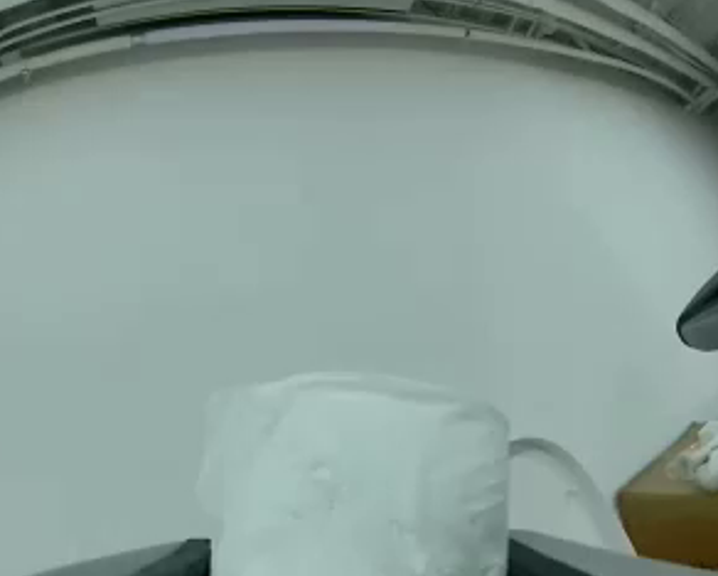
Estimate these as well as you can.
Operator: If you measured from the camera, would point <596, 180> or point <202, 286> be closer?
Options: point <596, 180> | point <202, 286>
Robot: point <202, 286>
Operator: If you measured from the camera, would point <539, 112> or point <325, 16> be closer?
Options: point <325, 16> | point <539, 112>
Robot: point <325, 16>
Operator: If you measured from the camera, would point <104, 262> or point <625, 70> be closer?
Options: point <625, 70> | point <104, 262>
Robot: point <104, 262>
